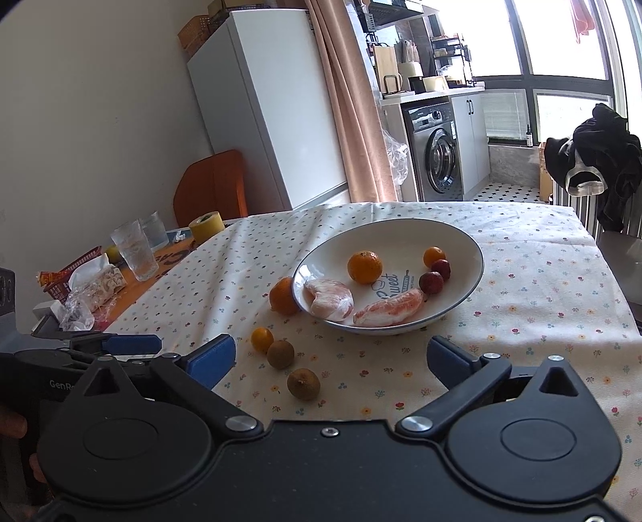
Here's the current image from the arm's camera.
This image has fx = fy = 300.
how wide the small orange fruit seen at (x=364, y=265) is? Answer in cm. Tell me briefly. The width of the small orange fruit seen at (x=364, y=265) is 4.0 cm.
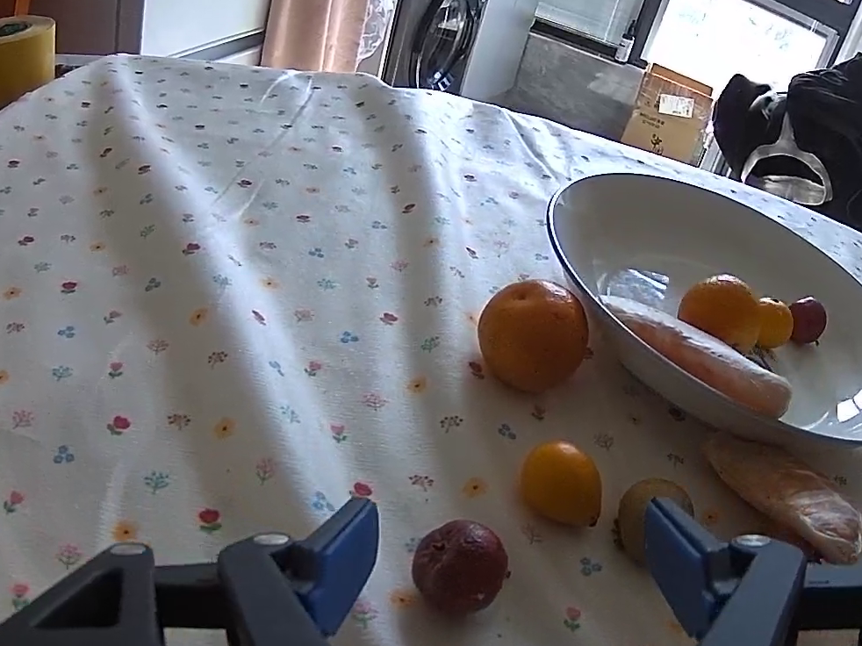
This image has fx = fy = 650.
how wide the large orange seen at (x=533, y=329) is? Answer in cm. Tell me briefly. The width of the large orange seen at (x=533, y=329) is 4.0 cm.
